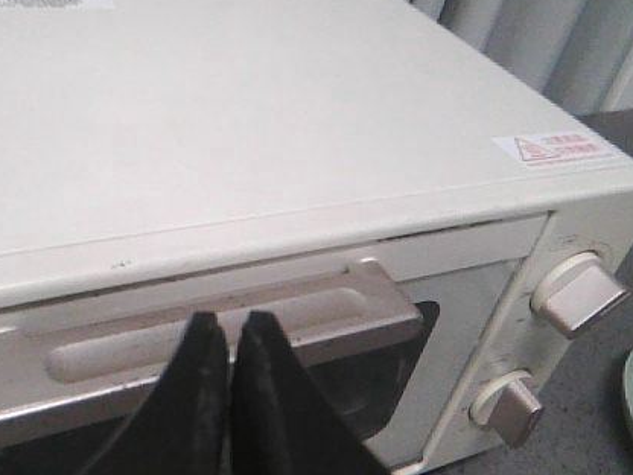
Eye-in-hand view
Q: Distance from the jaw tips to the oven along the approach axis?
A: ~11.9 cm
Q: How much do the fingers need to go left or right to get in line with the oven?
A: left: 6.8 cm
